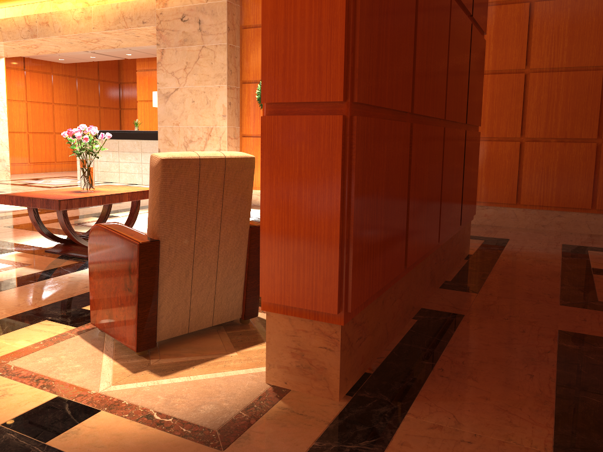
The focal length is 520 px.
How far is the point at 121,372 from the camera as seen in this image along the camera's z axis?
2.30m

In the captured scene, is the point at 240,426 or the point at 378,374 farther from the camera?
the point at 378,374

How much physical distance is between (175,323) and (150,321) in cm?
15

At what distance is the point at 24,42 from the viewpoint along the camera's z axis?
32.1ft

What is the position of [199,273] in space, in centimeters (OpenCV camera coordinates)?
(-50, 34, 258)

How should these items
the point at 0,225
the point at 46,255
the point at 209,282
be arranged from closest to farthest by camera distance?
1. the point at 209,282
2. the point at 46,255
3. the point at 0,225

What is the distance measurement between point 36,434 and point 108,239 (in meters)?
0.95

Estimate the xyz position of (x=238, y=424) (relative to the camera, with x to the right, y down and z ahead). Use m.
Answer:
(-0.23, 0.80, 1.89)

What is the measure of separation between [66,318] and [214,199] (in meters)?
1.21

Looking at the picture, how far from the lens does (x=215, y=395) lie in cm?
210

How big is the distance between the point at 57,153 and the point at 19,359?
43.9 feet

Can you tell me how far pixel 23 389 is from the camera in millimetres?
2125

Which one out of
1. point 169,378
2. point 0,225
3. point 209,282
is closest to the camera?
point 169,378

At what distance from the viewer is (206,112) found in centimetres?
785

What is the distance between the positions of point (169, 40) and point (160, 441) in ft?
23.7

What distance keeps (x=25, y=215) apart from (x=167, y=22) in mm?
3538

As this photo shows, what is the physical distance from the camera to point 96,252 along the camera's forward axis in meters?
2.64

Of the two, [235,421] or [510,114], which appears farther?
[510,114]

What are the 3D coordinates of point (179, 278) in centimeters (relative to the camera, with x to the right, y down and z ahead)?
(-59, 35, 250)

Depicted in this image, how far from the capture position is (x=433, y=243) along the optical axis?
3.27 meters

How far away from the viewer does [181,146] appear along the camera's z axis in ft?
26.7

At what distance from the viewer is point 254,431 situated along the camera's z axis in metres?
1.86

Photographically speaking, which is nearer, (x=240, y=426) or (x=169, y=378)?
(x=240, y=426)
